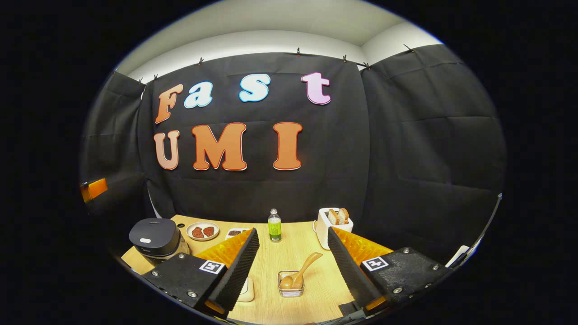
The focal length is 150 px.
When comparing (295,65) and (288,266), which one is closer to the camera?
(288,266)

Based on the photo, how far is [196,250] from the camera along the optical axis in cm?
46.1

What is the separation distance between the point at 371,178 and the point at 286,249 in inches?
30.05

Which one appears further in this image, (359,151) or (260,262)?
(359,151)

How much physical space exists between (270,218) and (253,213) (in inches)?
12.30

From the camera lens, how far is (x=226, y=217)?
34.73 inches

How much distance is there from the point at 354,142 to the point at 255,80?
0.817 meters

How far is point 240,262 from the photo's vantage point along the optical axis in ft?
0.259

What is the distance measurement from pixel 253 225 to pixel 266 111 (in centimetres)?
80.3

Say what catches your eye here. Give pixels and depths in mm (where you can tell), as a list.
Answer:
- green bottle (274, 225): 619 mm
- wooden spoon (301, 270): 309 mm
- cooker (156, 238)
- white toaster (333, 225)
- small clear glass holder (291, 294)

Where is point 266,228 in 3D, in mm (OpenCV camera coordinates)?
(-138, 417, 769)

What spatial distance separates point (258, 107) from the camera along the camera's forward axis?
0.804 metres

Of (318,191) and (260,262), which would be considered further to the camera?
(318,191)

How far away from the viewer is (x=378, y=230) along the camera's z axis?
0.764 meters

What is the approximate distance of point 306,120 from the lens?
2.784ft

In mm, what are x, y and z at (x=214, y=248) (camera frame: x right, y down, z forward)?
(-63, 78, 89)

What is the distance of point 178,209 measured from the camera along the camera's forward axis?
0.838m

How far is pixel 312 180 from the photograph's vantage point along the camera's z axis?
2.972 feet
